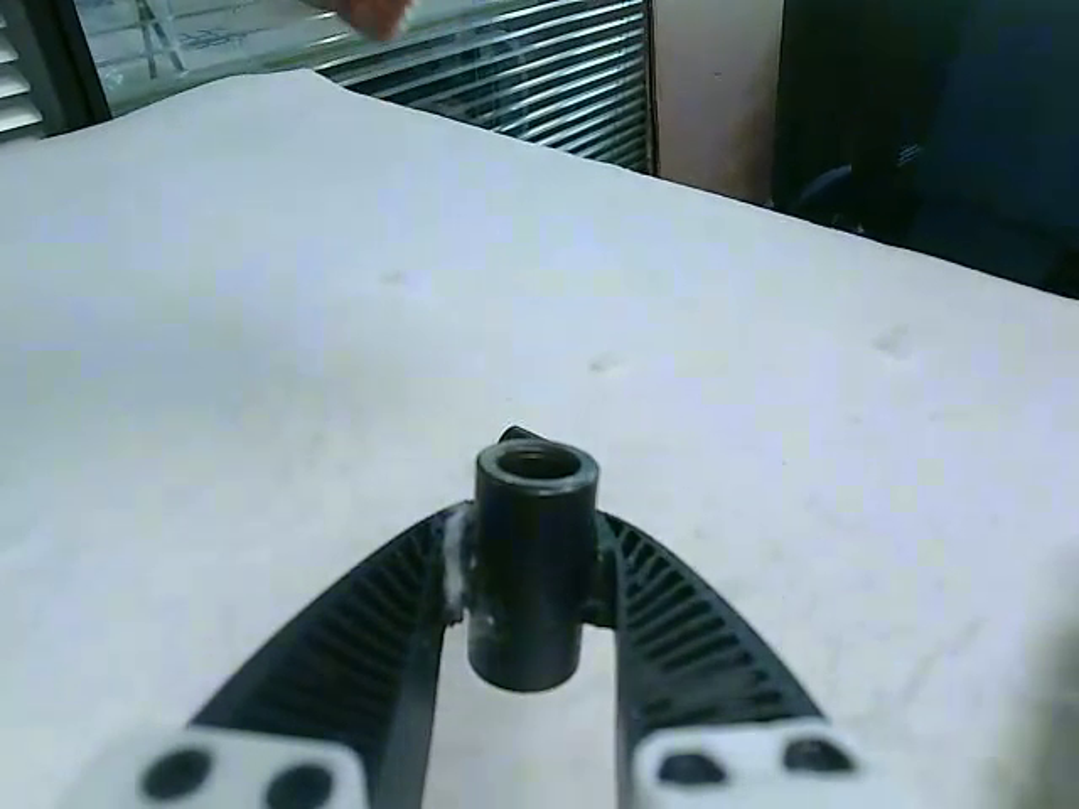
the black sleeve aperture needed (centimeters): 2
the black sleeve maximum length (centimeters): 4
